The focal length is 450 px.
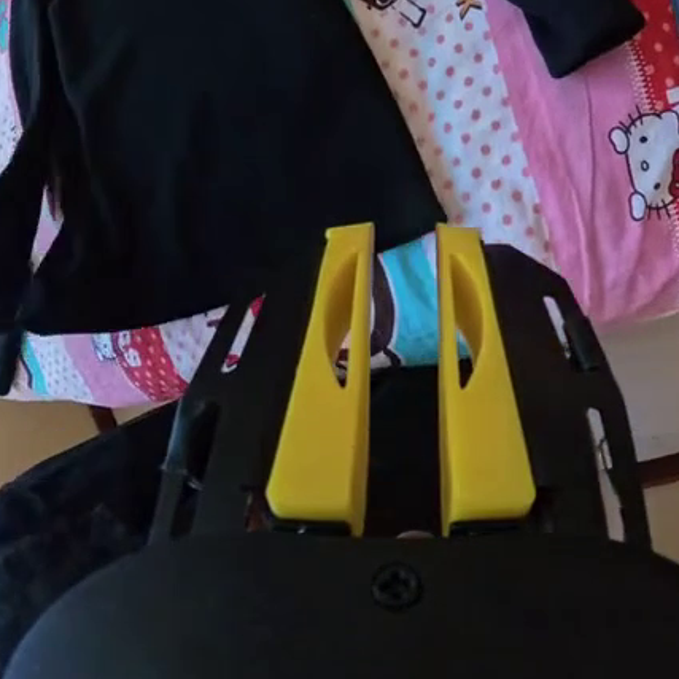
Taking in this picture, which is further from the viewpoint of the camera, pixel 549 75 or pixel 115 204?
pixel 115 204

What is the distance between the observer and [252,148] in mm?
386

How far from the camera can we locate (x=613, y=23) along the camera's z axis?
0.212 metres

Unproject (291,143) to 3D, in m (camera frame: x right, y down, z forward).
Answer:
(-0.046, -0.170, 0.373)

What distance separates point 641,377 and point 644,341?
0.089 meters

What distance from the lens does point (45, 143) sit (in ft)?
1.557

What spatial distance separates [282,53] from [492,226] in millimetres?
243

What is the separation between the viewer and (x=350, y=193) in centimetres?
37.0

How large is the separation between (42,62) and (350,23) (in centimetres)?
42.7

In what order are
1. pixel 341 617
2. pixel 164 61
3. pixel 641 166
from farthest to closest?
pixel 164 61
pixel 641 166
pixel 341 617

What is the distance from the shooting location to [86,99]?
440mm

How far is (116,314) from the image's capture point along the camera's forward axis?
1.667ft

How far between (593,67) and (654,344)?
74.3 centimetres

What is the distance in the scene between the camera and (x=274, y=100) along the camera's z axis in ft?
1.198

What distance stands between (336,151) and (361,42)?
9.9 cm

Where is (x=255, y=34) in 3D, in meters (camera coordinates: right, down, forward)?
(-0.087, -0.274, 0.350)

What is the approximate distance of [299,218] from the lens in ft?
1.283

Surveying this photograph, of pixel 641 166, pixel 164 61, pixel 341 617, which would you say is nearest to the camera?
pixel 341 617

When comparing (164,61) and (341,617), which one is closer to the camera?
(341,617)

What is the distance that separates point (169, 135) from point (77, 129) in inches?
6.66

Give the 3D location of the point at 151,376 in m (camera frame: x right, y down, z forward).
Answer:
(-0.236, 0.052, 0.554)

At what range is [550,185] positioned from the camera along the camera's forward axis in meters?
0.306
